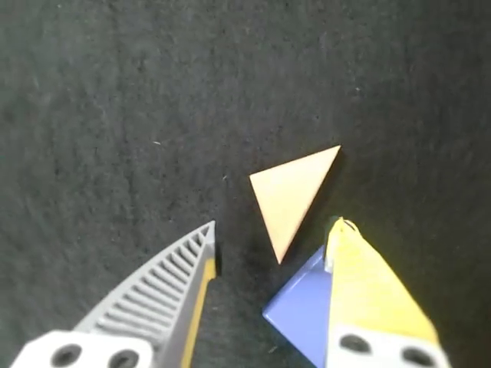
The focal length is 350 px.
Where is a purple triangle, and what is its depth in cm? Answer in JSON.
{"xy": [301, 313], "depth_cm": 12.4}
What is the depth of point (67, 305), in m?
0.143
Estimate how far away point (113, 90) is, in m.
0.138
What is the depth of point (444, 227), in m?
0.123
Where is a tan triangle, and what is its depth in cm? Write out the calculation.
Pixel: (295, 187)
Endpoints: (252, 174), (310, 205)
Span in the image = √((310 - 252)² + (205 - 174)²) = 66 px
Real span ≈ 2.4 cm
Distance = focal length × real span / span in the image = 350 × 2.4 / 66 = 12.7 cm
